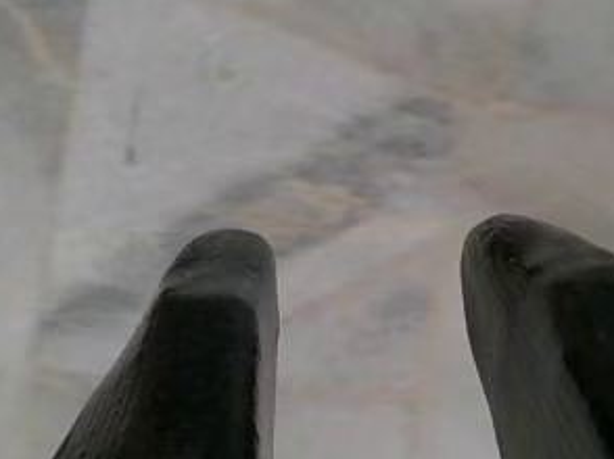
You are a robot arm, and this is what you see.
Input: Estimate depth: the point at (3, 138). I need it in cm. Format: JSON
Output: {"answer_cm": 72.9}
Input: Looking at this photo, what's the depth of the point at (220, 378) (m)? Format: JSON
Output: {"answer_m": 0.063}
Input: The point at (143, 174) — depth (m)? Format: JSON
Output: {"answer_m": 0.719}
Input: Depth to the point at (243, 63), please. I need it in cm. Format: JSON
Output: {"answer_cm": 73.5}
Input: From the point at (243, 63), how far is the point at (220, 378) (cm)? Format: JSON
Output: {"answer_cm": 69.2}
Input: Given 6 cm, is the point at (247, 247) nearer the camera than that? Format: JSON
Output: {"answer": false}
